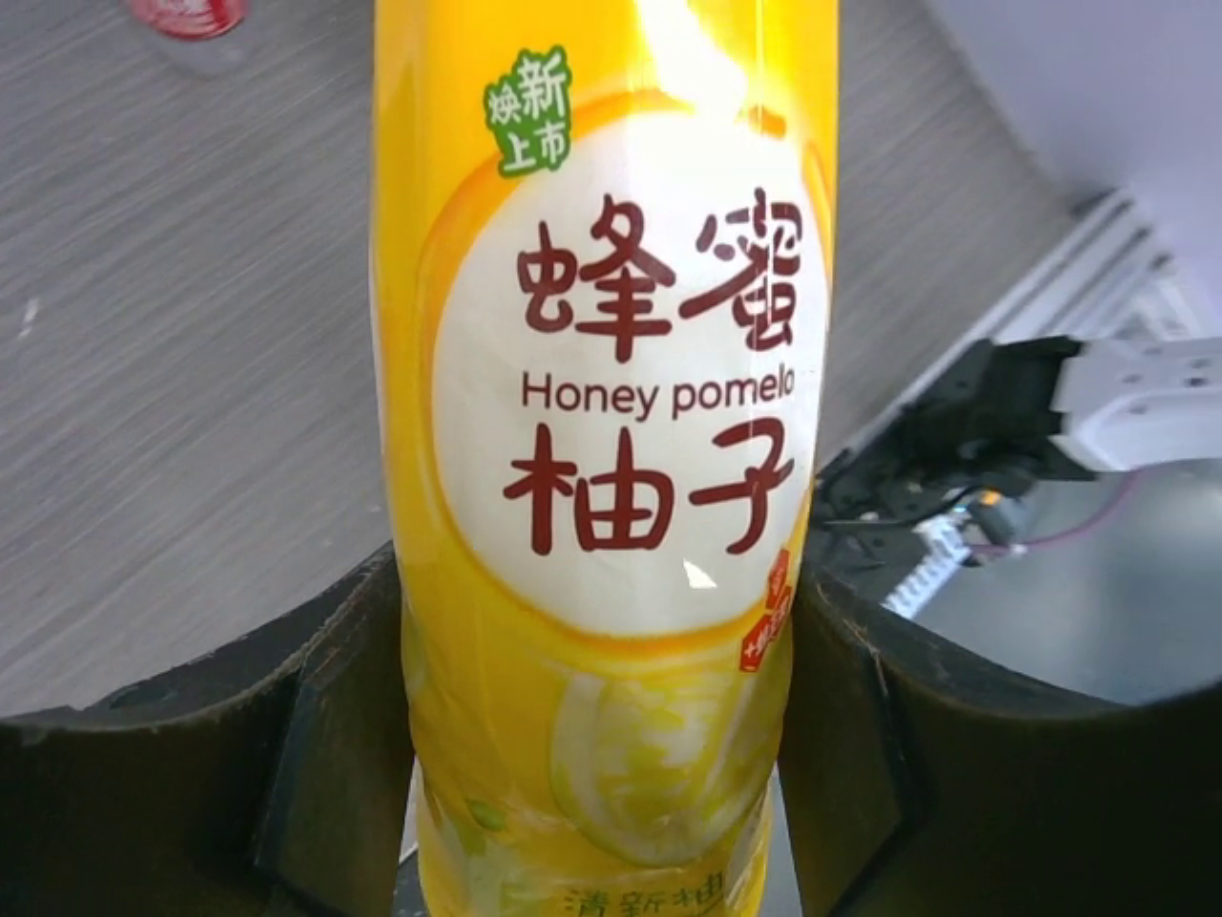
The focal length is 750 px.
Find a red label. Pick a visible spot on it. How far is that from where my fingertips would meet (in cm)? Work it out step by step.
Where the fingertips would meet: at (596, 554), depth ~ 14.9 cm
Red label: at (770, 625), depth ~ 9.7 cm
Ahead = object depth - fingertip depth = 9.7 - 14.9 = -5.2 cm
Right of the fingertips ~ 2.4 cm
Down from the fingertips ~ 0.3 cm
Total distance = sqrt(ahead**2 + right**2 + down**2) = sqrt((-5.2)**2 + 2.4**2 + 0.3**2) = 5.7 cm
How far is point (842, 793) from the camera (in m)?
0.09
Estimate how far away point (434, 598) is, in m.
0.09
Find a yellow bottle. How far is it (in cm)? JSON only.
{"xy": [604, 172], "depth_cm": 7.5}
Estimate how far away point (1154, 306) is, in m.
0.65
